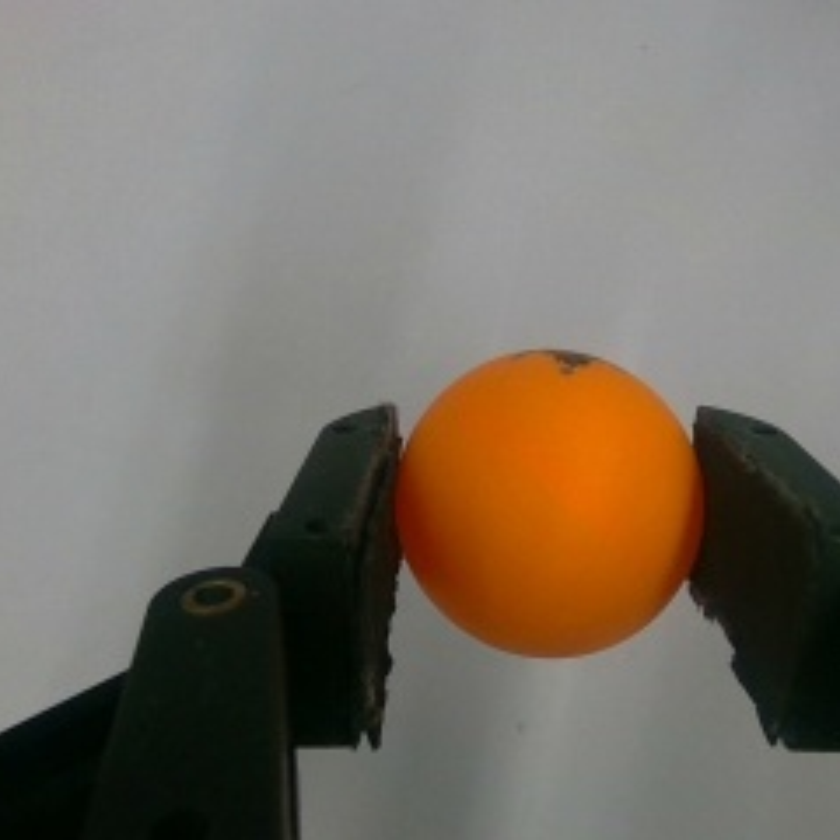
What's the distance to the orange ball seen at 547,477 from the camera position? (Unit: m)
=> 0.077
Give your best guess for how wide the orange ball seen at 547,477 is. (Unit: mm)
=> 34
